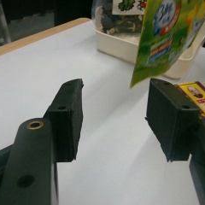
Tell me the distance from the viewpoint to the cream tray at (189, 62).
around 34.9 centimetres

camera to the point at (181, 68) distance pls
around 35.6 centimetres

Tell me which of the point at (129, 126) and the point at (43, 11) sits nearer to the lens.
the point at (129, 126)

Give the 3D distance separating the point at (181, 68) and the cream tray at (189, 62).
around 1.7 centimetres

What depth does the camera see the point at (51, 136) at?
around 7.2 centimetres

